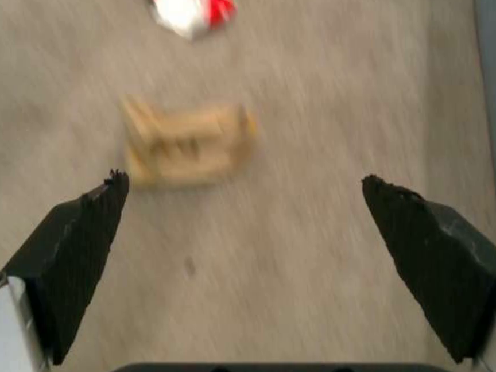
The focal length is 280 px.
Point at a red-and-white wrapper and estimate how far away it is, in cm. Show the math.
Location: (189, 4)
Endpoints: (152, 7), (235, 7)
Size in the image = 235 - 152 = 83 px
Real size ≈ 15.0 cm
Distance from the camera = focal length · real size / size in the image = 280 · 15.0 / 83 = 50.6 cm
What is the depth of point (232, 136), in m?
0.352
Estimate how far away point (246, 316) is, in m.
0.322
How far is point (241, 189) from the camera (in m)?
0.386
